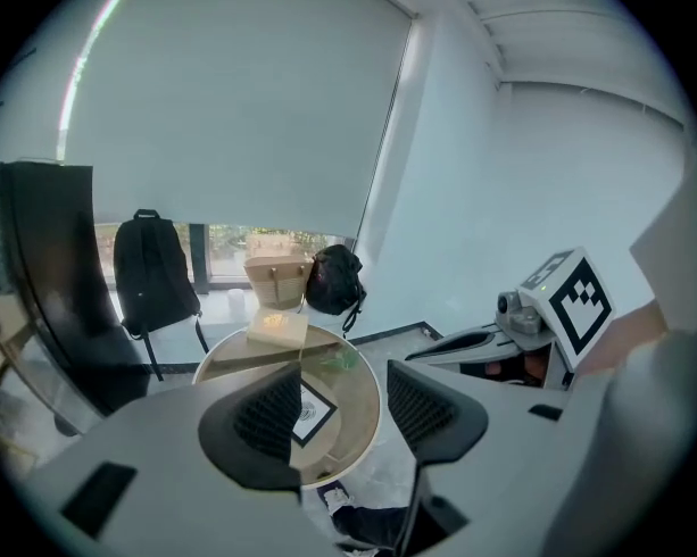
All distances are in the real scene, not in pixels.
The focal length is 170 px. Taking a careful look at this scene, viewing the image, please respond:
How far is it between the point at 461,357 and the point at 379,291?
1092mm

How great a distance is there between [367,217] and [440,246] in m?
0.691

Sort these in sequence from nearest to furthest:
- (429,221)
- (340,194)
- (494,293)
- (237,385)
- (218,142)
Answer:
(237,385)
(218,142)
(340,194)
(429,221)
(494,293)

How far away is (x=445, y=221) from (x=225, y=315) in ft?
5.280

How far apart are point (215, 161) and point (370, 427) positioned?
1.226 m

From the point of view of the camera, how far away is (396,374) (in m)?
0.099

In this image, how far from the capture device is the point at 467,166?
3.560 feet

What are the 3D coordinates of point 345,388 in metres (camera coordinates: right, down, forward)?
(-0.011, 0.396, 0.559)

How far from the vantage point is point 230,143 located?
1.925ft

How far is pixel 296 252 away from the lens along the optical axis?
138.9cm

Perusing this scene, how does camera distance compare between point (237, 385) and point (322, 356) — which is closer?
point (237, 385)

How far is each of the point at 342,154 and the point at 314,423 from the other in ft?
4.050

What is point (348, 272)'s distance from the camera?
861 mm

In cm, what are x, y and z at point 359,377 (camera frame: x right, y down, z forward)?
(4.5, 38.3, 60.7)

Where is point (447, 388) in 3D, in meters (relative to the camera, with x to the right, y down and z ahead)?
(0.046, 0.051, 0.066)

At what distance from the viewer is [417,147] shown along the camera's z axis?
2.668 ft

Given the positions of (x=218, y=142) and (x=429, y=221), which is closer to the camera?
(x=218, y=142)

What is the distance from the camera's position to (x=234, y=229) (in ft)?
3.258

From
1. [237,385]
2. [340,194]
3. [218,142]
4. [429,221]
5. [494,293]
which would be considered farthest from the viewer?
[494,293]

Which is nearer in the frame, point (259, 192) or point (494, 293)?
point (259, 192)

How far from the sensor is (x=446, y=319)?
5.772 ft

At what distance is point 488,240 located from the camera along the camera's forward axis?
135.7 cm

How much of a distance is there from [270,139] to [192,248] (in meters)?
0.690
